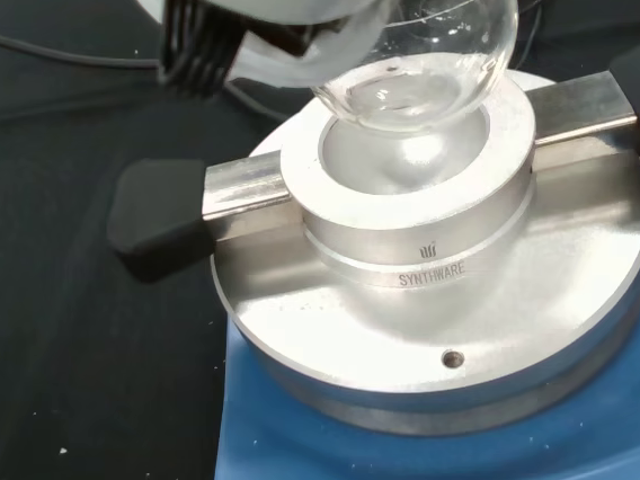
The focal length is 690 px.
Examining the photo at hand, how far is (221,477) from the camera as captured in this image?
214mm

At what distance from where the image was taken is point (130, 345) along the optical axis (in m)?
0.34

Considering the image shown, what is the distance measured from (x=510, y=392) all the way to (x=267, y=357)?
0.230 feet

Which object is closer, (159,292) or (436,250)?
(436,250)

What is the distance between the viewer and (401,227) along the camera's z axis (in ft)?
0.61

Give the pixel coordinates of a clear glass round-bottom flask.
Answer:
(434,52)

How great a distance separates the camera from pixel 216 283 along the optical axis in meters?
0.23

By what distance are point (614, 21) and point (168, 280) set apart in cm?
30.3

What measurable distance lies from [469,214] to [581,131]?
0.145 feet

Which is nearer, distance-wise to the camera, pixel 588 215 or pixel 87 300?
pixel 588 215

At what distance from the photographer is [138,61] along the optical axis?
507mm

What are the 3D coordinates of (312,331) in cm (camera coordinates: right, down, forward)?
(-0.2, 2.7, 20.3)

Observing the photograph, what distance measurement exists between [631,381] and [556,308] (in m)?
0.04

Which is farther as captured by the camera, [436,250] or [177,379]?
[177,379]

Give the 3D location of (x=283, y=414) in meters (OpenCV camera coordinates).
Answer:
(-0.012, 0.057, 0.225)

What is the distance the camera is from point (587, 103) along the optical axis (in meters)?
0.20

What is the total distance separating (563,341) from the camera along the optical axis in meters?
0.18

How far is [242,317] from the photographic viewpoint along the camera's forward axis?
0.21 meters
